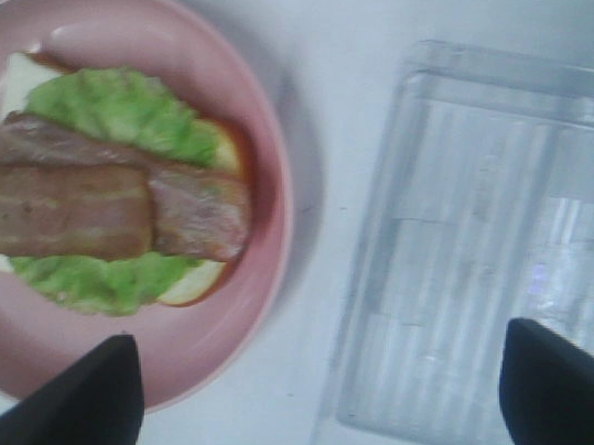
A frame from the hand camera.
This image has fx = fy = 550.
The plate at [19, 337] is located 0.23 m from the end effector's fingertips.
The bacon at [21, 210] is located 0.19 m from the end effector's fingertips.
